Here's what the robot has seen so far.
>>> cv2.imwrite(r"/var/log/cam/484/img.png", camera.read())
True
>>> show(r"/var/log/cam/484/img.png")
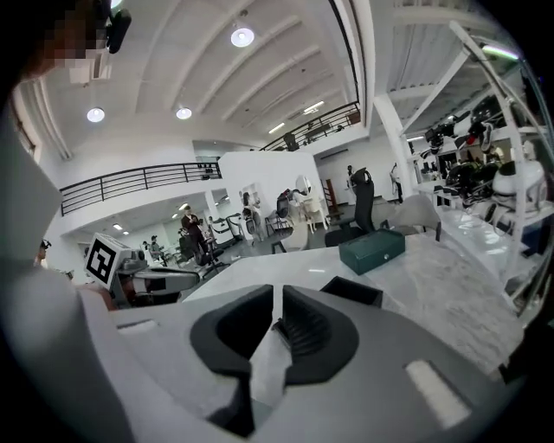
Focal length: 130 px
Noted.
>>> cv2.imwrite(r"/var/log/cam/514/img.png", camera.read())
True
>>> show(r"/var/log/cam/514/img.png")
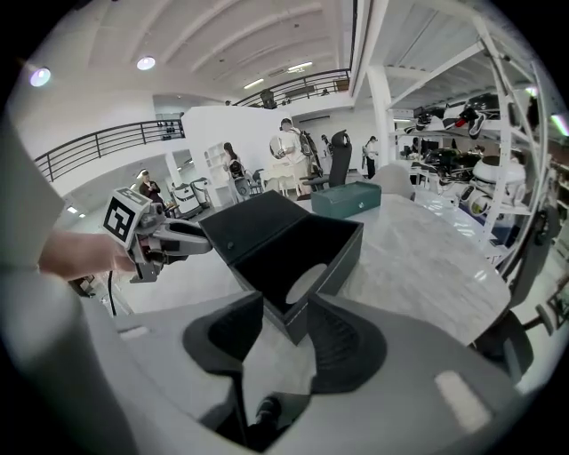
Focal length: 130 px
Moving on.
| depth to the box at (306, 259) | 0.31 meters |
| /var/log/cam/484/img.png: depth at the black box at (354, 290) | 0.27 meters |
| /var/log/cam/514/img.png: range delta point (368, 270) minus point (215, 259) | -0.14 meters |
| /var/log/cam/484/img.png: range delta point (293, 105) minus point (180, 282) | 5.67 meters |
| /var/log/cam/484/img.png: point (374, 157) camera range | 4.09 meters |
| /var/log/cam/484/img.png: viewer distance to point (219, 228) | 4.41 meters |
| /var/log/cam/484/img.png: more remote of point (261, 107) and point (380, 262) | point (261, 107) |
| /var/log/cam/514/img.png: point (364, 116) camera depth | 3.67 meters |
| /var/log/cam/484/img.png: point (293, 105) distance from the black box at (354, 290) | 8.67 meters |
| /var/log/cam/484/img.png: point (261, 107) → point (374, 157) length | 5.87 meters |
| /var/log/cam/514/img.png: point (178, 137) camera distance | 3.84 meters |
